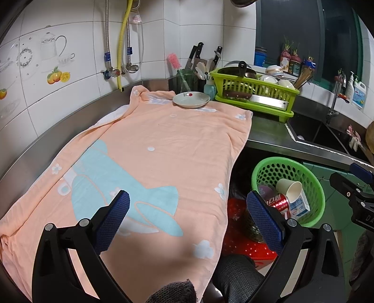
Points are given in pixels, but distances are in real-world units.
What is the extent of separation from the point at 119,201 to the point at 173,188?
0.721 feet

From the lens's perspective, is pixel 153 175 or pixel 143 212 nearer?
pixel 143 212

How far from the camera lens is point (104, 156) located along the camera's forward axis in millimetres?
383

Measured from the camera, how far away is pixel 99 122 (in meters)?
0.479

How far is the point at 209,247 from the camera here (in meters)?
0.207

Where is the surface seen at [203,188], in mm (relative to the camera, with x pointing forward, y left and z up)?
(304, -36, -78)

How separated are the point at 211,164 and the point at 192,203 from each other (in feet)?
0.399

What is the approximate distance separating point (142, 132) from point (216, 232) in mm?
385

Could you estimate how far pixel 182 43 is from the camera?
74.4 centimetres

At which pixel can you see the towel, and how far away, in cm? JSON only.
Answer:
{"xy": [149, 149], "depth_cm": 41.0}

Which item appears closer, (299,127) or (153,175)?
(153,175)

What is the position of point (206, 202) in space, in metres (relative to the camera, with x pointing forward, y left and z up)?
(0.276, -0.037, -0.100)

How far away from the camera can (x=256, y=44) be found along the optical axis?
0.667 metres

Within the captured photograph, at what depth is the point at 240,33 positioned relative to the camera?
2.001 ft

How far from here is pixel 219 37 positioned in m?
0.664

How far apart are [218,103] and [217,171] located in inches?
15.44

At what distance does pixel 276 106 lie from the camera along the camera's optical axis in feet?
1.769

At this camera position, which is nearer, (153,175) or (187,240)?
(187,240)
